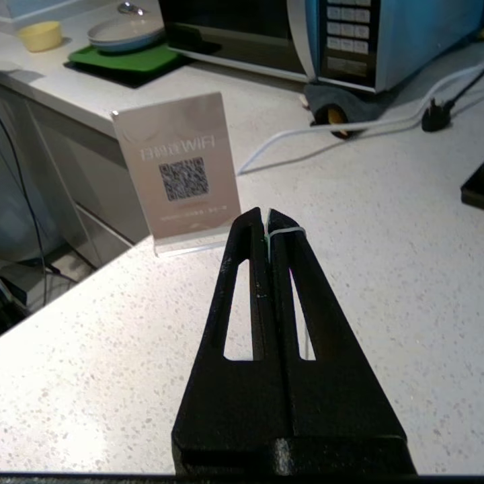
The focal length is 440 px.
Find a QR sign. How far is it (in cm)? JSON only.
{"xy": [179, 172], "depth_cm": 40.9}
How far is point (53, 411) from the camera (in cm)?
33.6
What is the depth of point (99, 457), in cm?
30.4
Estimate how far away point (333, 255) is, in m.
0.418
